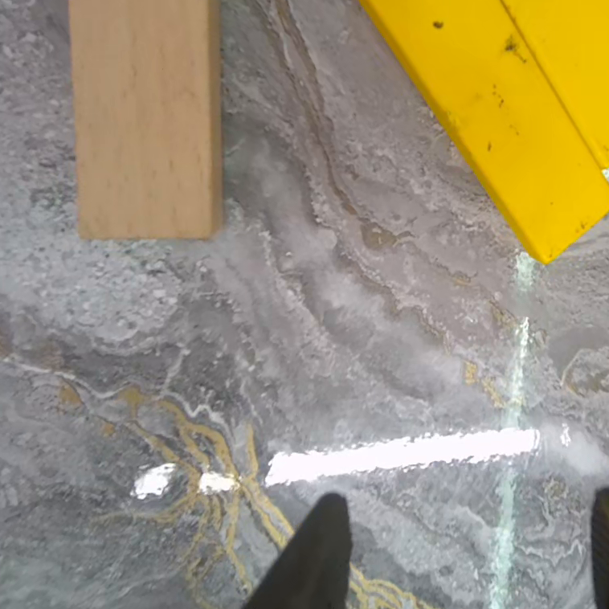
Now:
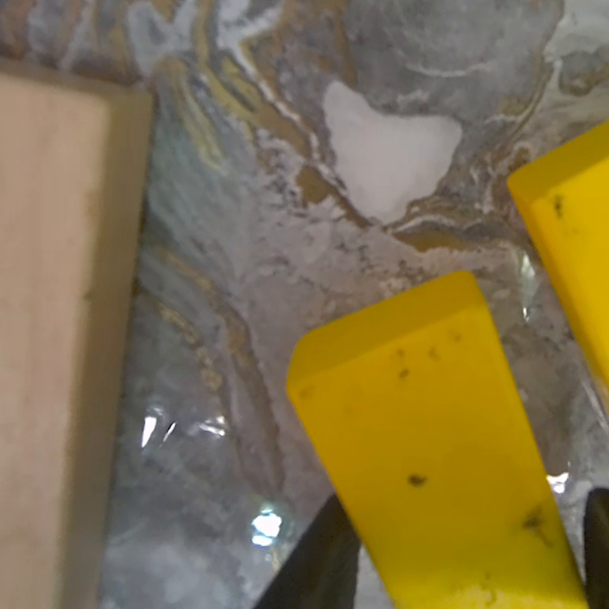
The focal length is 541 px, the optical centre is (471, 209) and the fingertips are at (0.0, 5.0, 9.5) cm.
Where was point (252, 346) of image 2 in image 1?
[291, 12]
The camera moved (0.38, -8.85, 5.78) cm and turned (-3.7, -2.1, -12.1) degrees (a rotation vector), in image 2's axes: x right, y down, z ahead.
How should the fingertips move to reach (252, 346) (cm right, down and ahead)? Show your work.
Match in image 1: (291, 12)
Lens distortion: small
With the camera's turn undone = (291, 12) rotated by (3.7, 2.1, 12.1) degrees = (357, -58)
Shift in y = -58 − 346 = -404 px
Pixels from centre = -58 − 209 = -267 px
Depth = (focal length × move down − pixels from centre × move ahead) / shift = (541 × (-8.85) − (-267) × 5.78) / (-404) = (-4787.85 − (-1543.26)) / (-404) = -3244.59 / (-404) = 8.0 cm
Right of the camera = (x − centre x) × depth / focal length = (252 − 471) × 8.0 / 541 = -3.2 cm
Down from the camera = (y − centre y) × depth / focal length = (346 − 209) × 8.0 / 541 = 2.0 cm
Offset = (right, down, depth) − fingertips = (-3.2, 2.0, 8.0) − (0.0, 5.0, 9.5) = (-3.2, -3.0, -1.5) cm
If I closed now, would that point be between the fingertips? no
